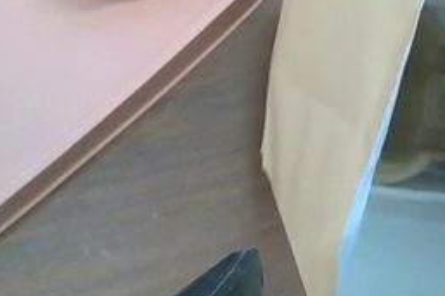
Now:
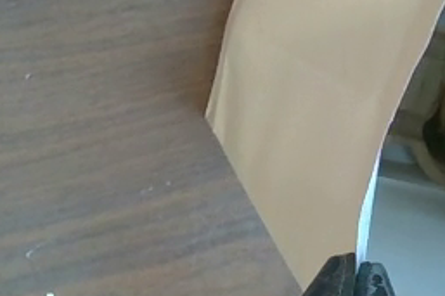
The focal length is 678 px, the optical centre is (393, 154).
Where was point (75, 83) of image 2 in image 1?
[194, 218]
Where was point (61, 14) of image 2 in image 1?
[181, 161]
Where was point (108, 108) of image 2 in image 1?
[221, 237]
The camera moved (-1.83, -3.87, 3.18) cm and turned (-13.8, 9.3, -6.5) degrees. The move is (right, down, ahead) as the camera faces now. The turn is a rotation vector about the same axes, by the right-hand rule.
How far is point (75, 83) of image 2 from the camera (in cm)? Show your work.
In image 1: (194, 218)
Lens distortion: small
With the camera's turn undone = (194, 218) rotated by (13.8, -9.3, 6.5) degrees = (67, 21)
Disparity in y = 21 - 83 = -62 px
Pixels from centre = 21 - 154 = -133 px
Depth = (focal length * move down - pixels from centre * move ahead) / disparity = (678 * (-3.87) - (-133) * 3.18) / (-62) = (-2623.86 - (-422.94)) / (-62) = -2200.92 / (-62) = 35.5 cm
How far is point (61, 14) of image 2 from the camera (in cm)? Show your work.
In image 1: (181, 161)
Lens distortion: small
With the camera's turn undone = (181, 161) rotated by (13.8, -9.3, 6.5) degrees = (53, -44)
Disparity in y = -44 - 14 = -58 px
Pixels from centre = -44 - 154 = -198 px
Depth = (focal length * move down - pixels from centre * move ahead) / disparity = (678 * (-3.87) - (-198) * 3.18) / (-58) = (-2623.86 - (-629.64)) / (-58) = -1994.22 / (-58) = 34.4 cm
